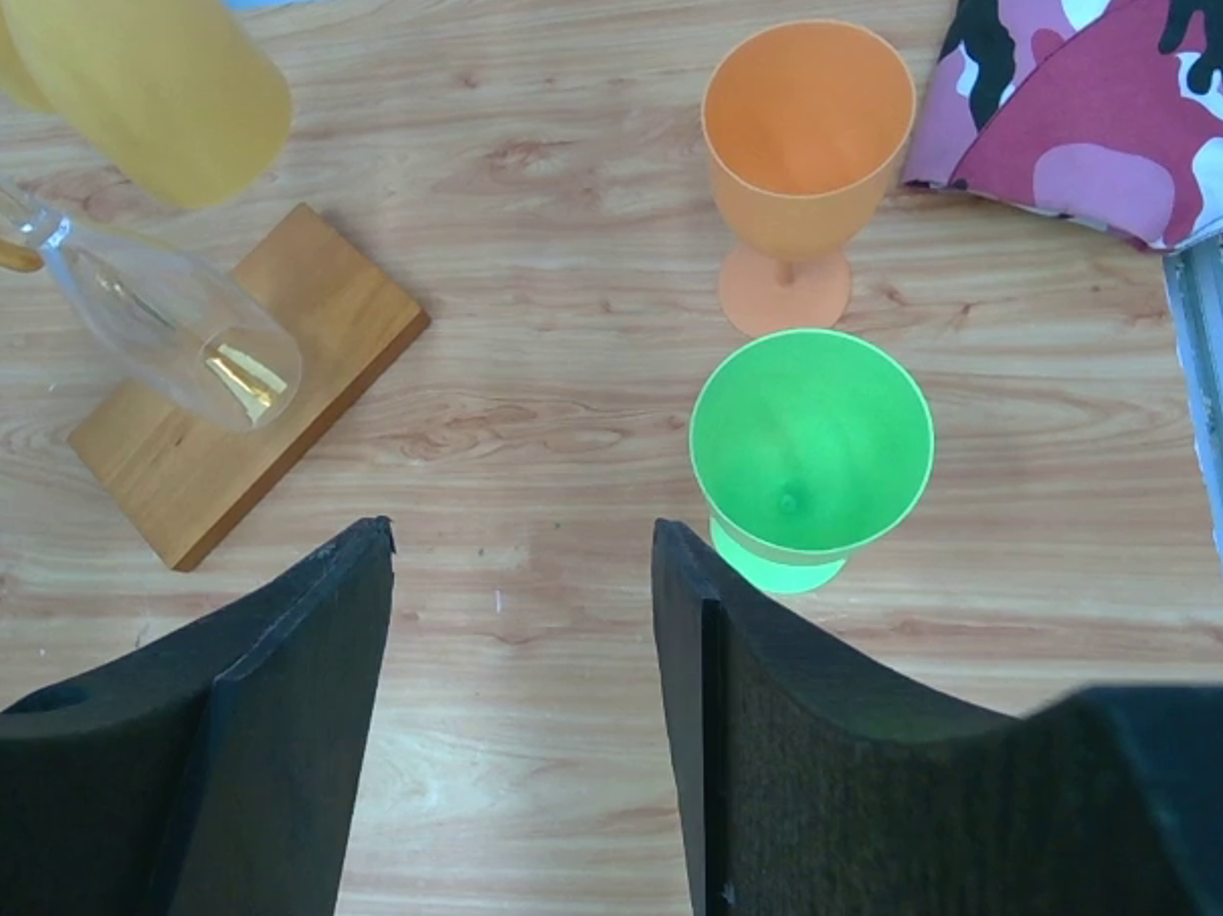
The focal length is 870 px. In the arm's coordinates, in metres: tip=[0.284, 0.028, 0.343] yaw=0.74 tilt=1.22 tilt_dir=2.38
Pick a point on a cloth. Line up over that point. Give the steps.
Cloth: at (1112, 102)
Where the gripper would land: (661, 673)
Gap right in the image: about 0.242 m
Gap up in the image: about 0.268 m
Image right, in the arm's axes = (cos(yaw), sin(yaw)) = (cos(0.74), sin(0.74)) = (0.738, 0.674)
Image up, in the arm's axes = (-sin(yaw), cos(yaw)) = (-0.674, 0.738)
Move = gap right * image right + gap up * image up = 0.242 * (0.738, 0.674) + 0.268 * (-0.674, 0.738) = (-0.002, 0.361) m
Target = tip + move = (0.284, 0.028) + (-0.002, 0.361) = (0.282, 0.389) m
Distance to move = sqrt((-0.002)^2 + 0.361^2) = 0.361 m
Lined up before the move (within 0.02 m)? 0.361 >= 0.02, so no
